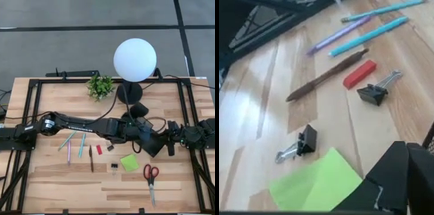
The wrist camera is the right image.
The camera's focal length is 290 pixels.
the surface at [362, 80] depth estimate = 38 centimeters
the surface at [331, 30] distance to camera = 57 centimeters
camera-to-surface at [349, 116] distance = 34 centimeters
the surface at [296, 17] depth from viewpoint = 72 centimeters
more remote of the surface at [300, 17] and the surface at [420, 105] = The surface at [300, 17]
